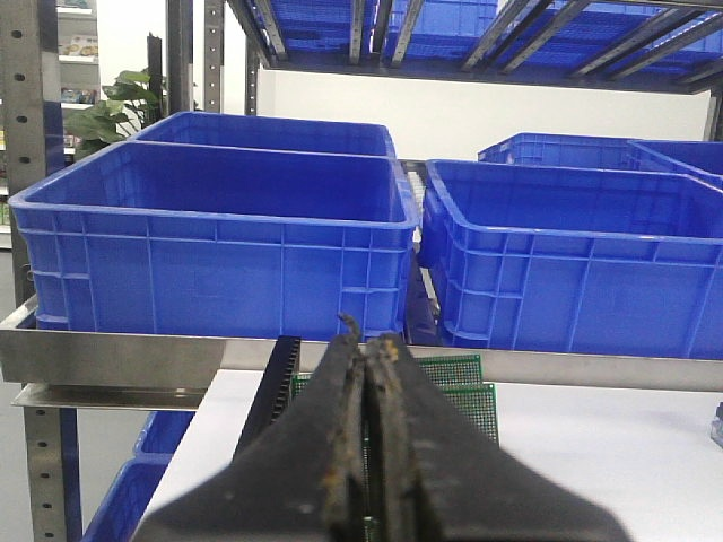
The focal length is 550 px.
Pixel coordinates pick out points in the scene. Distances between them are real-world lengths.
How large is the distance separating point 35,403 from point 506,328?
0.55 metres

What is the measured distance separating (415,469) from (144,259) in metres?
0.57

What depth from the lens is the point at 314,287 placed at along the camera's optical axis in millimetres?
605

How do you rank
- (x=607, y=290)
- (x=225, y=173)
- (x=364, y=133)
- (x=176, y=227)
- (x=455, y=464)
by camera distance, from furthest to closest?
(x=364, y=133)
(x=225, y=173)
(x=607, y=290)
(x=176, y=227)
(x=455, y=464)

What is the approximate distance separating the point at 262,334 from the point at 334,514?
1.905 feet

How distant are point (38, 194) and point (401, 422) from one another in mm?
640

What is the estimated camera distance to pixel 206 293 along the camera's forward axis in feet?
1.99

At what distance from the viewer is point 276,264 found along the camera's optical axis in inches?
23.35

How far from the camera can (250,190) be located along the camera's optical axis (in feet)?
2.87

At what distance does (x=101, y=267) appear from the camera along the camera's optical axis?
0.59 m

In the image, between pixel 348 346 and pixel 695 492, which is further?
pixel 695 492

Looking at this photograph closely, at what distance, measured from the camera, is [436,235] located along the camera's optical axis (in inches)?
28.81

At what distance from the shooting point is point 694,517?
0.43 metres

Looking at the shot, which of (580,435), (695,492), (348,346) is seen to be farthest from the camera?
(580,435)

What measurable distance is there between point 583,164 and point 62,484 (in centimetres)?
162.8

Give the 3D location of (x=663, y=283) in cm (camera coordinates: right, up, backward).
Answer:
(33.1, -4.2, -61.5)

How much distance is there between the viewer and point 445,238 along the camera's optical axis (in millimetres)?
665

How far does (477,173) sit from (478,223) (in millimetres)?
81

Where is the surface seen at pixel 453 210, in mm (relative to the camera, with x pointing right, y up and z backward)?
(104, 40, -632)

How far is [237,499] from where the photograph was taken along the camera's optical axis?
60 millimetres

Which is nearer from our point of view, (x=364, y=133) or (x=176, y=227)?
(x=176, y=227)

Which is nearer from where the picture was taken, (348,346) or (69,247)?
(348,346)

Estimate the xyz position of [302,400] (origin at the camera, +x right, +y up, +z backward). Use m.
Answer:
(-0.010, -0.026, -0.094)
